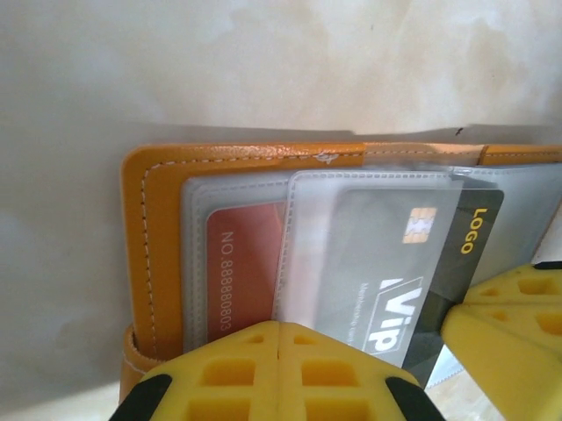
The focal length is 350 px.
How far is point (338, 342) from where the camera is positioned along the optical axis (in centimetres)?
7.8

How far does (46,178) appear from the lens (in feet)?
0.21

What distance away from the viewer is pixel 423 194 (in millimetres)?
93

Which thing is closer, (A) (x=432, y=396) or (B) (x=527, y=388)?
(B) (x=527, y=388)

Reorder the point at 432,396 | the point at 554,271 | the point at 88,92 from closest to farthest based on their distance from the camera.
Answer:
1. the point at 88,92
2. the point at 554,271
3. the point at 432,396

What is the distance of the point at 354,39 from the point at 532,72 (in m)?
0.07

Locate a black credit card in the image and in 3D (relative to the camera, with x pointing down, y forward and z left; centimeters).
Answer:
[386, 263], at (1.4, 9.8, -3.2)

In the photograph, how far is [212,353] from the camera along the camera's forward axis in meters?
0.07

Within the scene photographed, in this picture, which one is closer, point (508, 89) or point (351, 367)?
point (351, 367)

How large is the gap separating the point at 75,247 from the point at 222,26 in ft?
0.17

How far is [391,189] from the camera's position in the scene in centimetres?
8.9

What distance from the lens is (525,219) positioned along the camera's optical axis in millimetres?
123

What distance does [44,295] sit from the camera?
70 mm

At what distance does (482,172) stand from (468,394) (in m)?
0.15

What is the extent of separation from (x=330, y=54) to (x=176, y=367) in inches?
2.91

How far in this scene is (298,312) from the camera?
0.305 ft

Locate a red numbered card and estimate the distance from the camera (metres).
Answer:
(241,263), 0.079 metres

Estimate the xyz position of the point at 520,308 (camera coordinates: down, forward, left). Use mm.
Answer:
(30, 107, -76)

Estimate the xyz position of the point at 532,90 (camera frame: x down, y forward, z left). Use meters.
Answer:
(-0.041, 0.115, -0.087)
